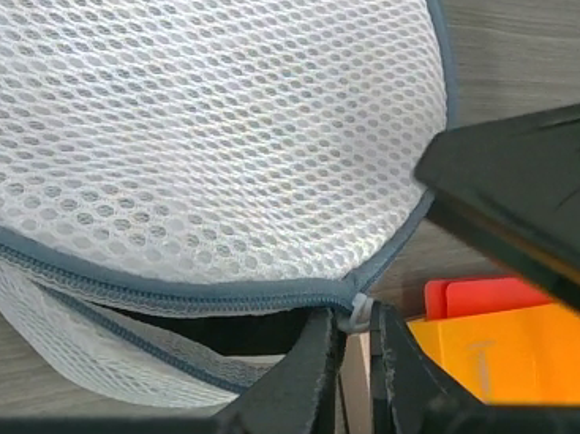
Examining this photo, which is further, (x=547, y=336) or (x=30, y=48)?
(x=547, y=336)

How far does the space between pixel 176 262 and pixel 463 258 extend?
253mm

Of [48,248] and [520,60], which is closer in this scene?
[48,248]

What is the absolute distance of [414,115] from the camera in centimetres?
17.5

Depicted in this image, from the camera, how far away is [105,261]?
126mm

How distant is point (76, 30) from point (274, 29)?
5.0cm

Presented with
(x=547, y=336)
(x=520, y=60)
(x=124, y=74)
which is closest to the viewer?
(x=124, y=74)

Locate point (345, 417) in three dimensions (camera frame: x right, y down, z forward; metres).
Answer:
(0.026, 0.096, 0.293)

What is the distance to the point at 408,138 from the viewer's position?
17.0 cm

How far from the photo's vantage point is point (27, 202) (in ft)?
0.410

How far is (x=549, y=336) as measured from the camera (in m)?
0.326

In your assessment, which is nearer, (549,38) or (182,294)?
(182,294)

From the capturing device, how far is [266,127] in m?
0.156

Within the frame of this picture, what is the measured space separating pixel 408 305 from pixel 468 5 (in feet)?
0.619

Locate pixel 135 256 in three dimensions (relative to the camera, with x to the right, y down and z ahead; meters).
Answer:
(-0.030, 0.008, 0.128)

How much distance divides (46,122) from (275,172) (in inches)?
1.95

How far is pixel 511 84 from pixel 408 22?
21.7 cm

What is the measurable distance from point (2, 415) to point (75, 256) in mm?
172

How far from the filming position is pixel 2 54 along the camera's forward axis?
137 mm

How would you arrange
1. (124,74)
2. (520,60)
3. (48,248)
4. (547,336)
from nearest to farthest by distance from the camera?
(48,248), (124,74), (547,336), (520,60)

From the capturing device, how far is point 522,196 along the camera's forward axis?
0.417 feet

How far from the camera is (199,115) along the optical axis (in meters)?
0.149

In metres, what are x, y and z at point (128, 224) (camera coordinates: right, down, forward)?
(-0.032, 0.002, 0.130)
